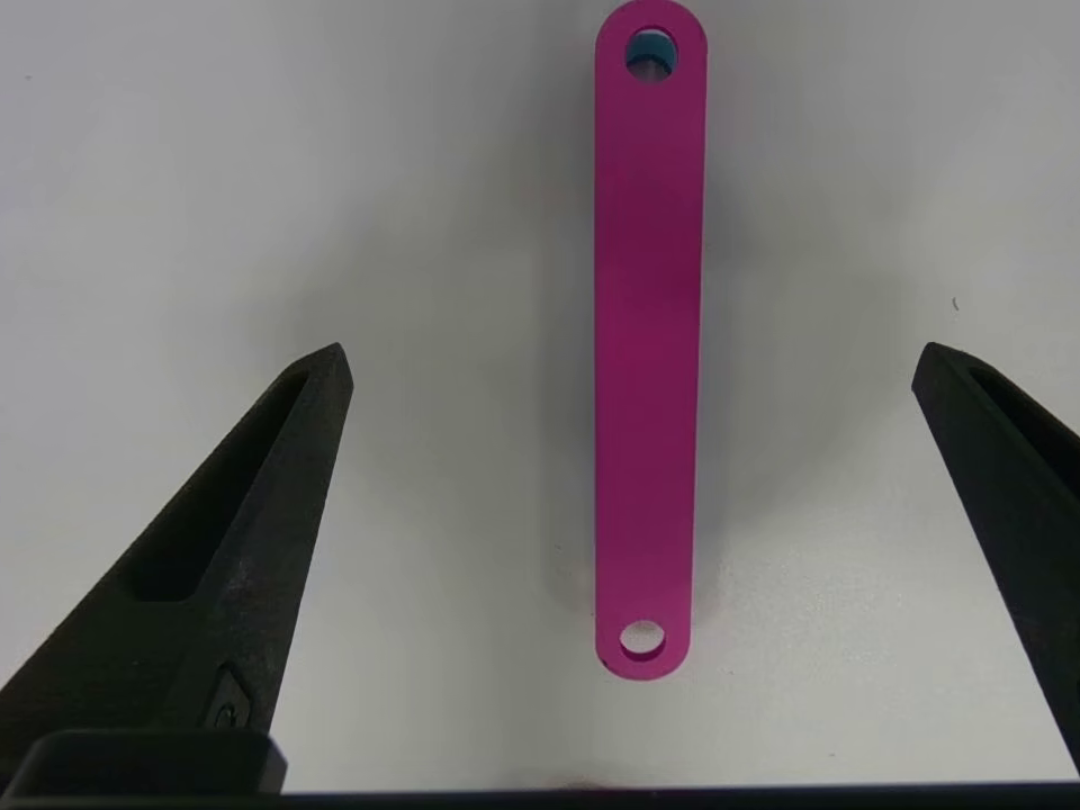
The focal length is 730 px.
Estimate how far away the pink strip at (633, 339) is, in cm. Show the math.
Real size ≈ 1.9 cm
Edge pixels: (595, 339), (699, 341)
Size in the image = √((699 − 595)² + (341 − 339)²) = 104 px
Distance = focal length × real size ÷ size in the image = 730 × 1.9 ÷ 104 = 13.3 cm
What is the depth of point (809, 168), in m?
0.147
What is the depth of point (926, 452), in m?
0.160
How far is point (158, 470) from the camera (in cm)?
15.6
